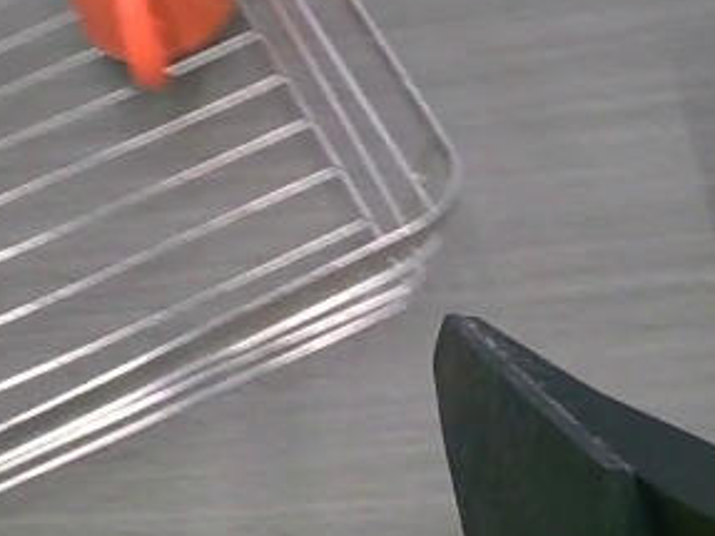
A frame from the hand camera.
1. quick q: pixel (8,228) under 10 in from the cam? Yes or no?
no
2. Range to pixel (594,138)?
I'd estimate 17.9 in.
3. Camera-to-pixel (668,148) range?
Pixel (668,148) sits about 17.7 in away.
